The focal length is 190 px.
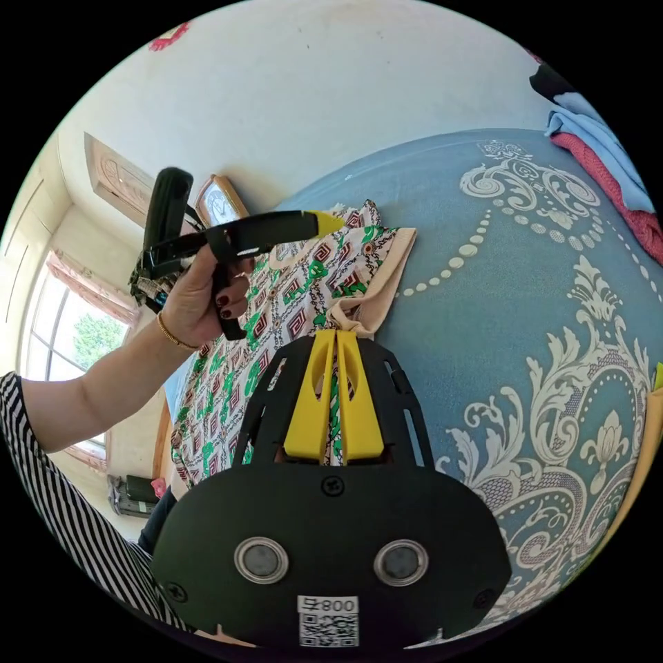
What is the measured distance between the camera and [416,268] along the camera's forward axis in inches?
8.31

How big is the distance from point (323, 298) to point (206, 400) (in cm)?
39.9

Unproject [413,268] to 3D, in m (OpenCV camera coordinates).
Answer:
(0.096, -0.083, 0.214)

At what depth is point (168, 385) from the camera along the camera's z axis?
762 millimetres

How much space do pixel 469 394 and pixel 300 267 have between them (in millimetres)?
356

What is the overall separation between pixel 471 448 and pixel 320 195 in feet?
2.203

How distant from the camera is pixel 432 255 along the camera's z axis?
8.03 inches

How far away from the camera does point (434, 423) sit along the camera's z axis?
138 mm

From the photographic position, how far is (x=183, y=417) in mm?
459

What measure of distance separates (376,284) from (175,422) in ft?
2.243

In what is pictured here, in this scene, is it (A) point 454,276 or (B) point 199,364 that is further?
(B) point 199,364

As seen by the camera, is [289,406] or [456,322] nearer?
[289,406]

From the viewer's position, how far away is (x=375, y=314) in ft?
0.687

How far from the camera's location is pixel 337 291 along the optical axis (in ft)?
0.877

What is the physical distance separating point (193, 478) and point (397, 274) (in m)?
0.575

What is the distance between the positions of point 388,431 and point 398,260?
211 millimetres

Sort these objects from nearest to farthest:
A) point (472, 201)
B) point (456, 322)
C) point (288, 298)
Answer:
point (456, 322) < point (472, 201) < point (288, 298)

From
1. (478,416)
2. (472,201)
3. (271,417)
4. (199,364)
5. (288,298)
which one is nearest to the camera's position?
(271,417)

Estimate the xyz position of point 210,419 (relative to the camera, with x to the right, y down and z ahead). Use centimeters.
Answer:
(-28.1, 18.6, 36.1)

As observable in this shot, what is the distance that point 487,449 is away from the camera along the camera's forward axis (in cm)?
10.2

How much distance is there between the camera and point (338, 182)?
1.558 feet

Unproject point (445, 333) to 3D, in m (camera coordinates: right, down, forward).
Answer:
(0.104, -0.003, 0.162)
